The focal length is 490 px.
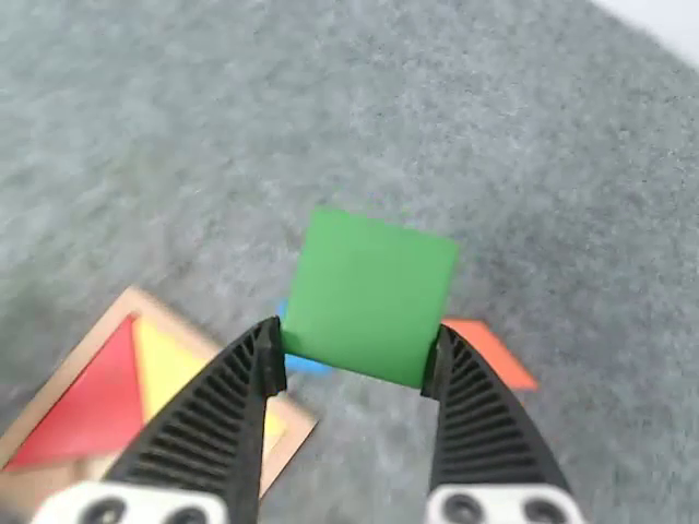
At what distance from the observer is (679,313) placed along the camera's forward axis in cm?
29.4

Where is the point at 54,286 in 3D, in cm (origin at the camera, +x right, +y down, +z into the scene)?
(-16.2, 1.3, 26.2)

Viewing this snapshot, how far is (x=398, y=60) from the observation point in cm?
29.5

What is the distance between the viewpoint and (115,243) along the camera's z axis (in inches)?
10.57

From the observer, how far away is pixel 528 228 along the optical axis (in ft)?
0.949

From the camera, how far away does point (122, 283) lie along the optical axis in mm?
266

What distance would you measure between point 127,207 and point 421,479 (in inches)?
8.65

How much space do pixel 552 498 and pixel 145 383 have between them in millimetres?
232

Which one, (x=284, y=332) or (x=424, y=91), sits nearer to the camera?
(x=284, y=332)

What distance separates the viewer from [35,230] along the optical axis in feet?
0.870

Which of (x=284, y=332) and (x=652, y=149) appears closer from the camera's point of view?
(x=284, y=332)

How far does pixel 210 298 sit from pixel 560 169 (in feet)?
0.712

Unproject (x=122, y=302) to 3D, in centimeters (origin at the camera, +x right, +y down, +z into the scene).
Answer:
(-12.7, 2.2, 26.4)

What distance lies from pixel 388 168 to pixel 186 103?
122 mm

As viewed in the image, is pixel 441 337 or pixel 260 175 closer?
pixel 441 337

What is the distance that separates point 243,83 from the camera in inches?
11.34

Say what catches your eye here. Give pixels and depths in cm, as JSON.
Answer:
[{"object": "green square", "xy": [371, 288], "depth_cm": 11.7}]

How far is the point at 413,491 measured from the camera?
10.61 inches
